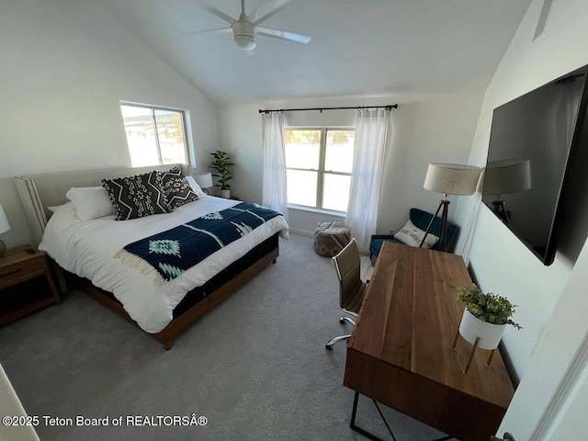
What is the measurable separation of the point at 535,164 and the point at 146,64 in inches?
160

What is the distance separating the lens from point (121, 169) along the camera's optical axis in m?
3.04

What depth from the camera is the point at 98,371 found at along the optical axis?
1.71 meters

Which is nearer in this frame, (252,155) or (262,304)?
(262,304)

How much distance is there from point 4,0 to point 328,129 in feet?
11.3

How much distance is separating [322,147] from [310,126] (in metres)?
0.37

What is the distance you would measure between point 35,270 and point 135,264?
46.8 inches

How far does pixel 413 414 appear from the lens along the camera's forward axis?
1059 millimetres

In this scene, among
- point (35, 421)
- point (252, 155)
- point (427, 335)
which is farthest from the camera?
point (252, 155)

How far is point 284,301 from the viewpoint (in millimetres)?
2477

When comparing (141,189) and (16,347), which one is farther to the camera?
(141,189)

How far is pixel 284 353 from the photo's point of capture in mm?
1894

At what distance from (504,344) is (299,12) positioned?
278 centimetres

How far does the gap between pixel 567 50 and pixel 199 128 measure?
417 centimetres

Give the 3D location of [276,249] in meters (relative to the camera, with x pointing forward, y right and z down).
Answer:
(3.12, -0.23, 0.37)

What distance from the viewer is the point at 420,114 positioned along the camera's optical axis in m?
2.94

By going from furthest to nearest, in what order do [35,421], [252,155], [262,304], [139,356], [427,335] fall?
[252,155], [262,304], [139,356], [35,421], [427,335]

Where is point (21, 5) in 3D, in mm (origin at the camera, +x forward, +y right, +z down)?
(2170, -2443, -1924)

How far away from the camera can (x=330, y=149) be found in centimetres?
374

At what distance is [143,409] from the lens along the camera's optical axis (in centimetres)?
149

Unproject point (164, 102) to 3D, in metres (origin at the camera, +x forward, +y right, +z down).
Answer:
(3.46, -1.85, -1.69)

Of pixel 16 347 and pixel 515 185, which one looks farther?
pixel 16 347

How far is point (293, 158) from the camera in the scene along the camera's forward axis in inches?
161
